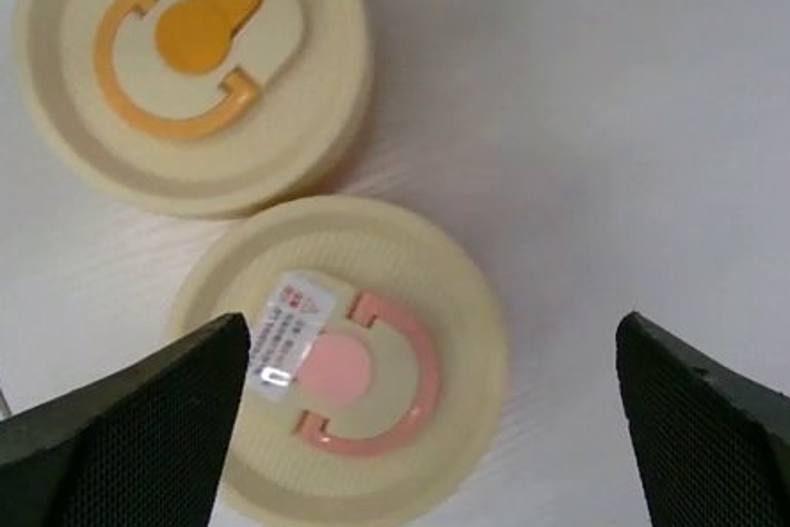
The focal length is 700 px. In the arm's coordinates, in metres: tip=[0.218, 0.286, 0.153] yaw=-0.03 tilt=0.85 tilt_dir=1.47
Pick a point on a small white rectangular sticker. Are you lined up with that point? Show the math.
Small white rectangular sticker: pixel (296, 314)
Spot straight below the gripper: (410, 282)
Offset right in the image ≈ -0.038 m
Offset up in the image ≈ -0.009 m
Image right, in the arm's axes = (cos(yaw), sin(yaw)) = (cos(-0.03), sin(-0.03)) = (1.000, -0.030)
Image up, in the arm's axes = (-sin(yaw), cos(yaw)) = (0.030, 1.000)
Move = offset right · image right + offset up · image up = -0.038 · (1.000, -0.030) + (-0.009) · (0.030, 1.000) = (-0.038, -0.008) m
New position = tip + move = (0.218, 0.286) + (-0.038, -0.008) = (0.180, 0.278) m
Distance to move = √((-0.038)² + (-0.008)²) = 0.039 m
Lined up (within 0.02 m)? 0.039 ≥ 0.02, so no
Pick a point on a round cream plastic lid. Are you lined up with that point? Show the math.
Round cream plastic lid: pixel (193, 38)
Spot straight below the gripper: (410, 282)
Offset right in the image ≈ -0.071 m
Offset up in the image ≈ 0.080 m
Image right, in the arm's axes = (cos(yaw), sin(yaw)) = (cos(-0.03), sin(-0.03)) = (1.000, -0.030)
Image up, in the arm's axes = (-sin(yaw), cos(yaw)) = (0.030, 1.000)
Move = offset right · image right + offset up · image up = -0.071 · (1.000, -0.030) + 0.080 · (0.030, 1.000) = (-0.069, 0.082) m
New position = tip + move = (0.218, 0.286) + (-0.069, 0.082) = (0.149, 0.368) m
Distance to move = √((-0.069)² + 0.082²) = 0.107 m
Lined up (within 0.02 m)? 0.107 ≥ 0.02, so no
